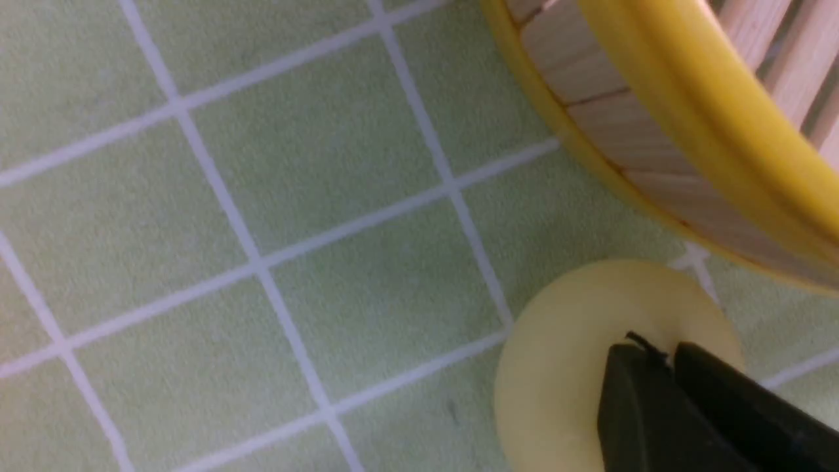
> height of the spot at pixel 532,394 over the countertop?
about 23 millimetres
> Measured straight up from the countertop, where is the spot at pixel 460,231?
about 0 millimetres
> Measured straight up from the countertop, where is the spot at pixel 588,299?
about 21 millimetres
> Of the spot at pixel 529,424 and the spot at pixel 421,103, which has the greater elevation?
the spot at pixel 529,424
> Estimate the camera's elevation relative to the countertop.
about 136 millimetres
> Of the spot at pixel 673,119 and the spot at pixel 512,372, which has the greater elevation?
the spot at pixel 673,119
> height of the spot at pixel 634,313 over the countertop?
about 25 millimetres
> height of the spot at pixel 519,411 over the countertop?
about 21 millimetres
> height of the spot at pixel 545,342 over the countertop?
about 20 millimetres
